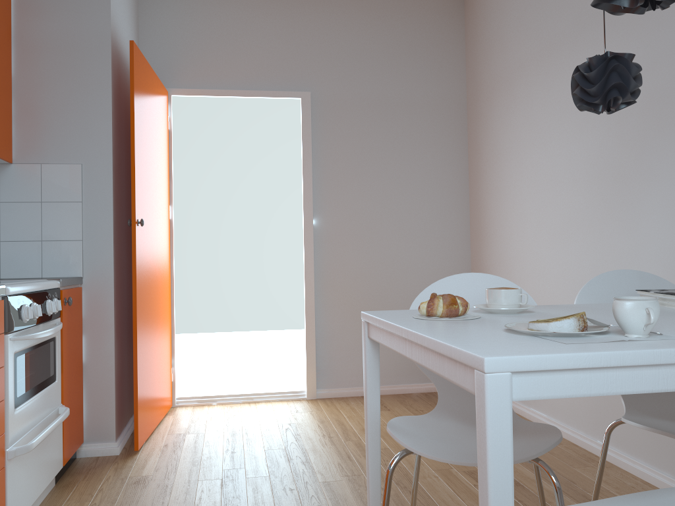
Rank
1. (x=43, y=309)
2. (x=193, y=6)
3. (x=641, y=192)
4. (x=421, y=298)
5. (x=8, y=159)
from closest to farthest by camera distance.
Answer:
(x=421, y=298), (x=43, y=309), (x=641, y=192), (x=8, y=159), (x=193, y=6)

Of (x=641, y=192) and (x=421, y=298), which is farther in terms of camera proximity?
(x=641, y=192)

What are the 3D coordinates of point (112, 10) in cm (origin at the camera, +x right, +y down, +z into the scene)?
(-104, -118, 293)

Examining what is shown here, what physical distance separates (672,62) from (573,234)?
92 cm

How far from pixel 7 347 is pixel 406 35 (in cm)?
326

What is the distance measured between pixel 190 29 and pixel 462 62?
1.88 metres

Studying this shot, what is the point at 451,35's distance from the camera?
413cm

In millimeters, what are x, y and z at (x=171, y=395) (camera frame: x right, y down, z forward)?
(-937, 939, 3678)

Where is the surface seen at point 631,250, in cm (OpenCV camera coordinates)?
(131, 2, 246)

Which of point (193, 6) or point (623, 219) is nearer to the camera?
point (623, 219)

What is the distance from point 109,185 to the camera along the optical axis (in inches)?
113

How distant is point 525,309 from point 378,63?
9.52 ft

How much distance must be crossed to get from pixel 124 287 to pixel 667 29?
2.76m

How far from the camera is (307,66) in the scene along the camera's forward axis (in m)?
3.96

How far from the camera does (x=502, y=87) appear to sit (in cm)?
359

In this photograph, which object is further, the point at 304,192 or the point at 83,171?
the point at 304,192

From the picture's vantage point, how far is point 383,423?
128 inches

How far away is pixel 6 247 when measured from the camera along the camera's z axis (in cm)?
278

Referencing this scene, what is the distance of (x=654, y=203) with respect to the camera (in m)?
2.32

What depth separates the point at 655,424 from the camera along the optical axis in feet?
5.26

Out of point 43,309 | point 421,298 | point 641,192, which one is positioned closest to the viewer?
point 421,298

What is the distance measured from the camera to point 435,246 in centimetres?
407

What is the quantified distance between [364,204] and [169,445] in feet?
6.48
